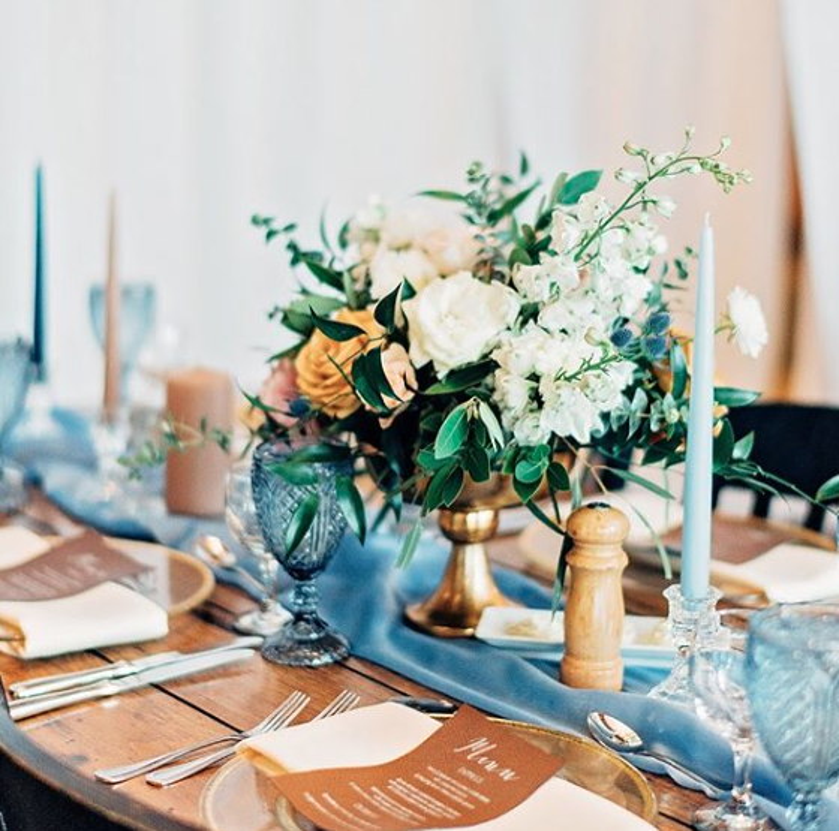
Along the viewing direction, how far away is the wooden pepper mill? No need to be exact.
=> About 170 cm
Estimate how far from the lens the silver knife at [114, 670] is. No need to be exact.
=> About 173 cm
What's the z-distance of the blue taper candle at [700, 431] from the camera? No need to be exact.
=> About 159 cm
